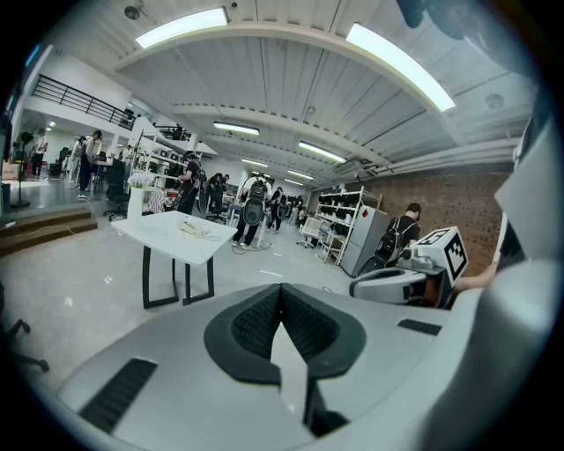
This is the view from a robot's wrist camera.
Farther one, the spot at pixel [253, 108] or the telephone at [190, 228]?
the spot at pixel [253, 108]
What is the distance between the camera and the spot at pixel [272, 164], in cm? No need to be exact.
~501 cm
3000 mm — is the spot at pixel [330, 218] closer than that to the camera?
no
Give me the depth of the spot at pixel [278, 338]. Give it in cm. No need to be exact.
~97 cm
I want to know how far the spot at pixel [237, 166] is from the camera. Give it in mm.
~4972 mm
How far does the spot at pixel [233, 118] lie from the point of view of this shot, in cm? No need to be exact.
~269 cm
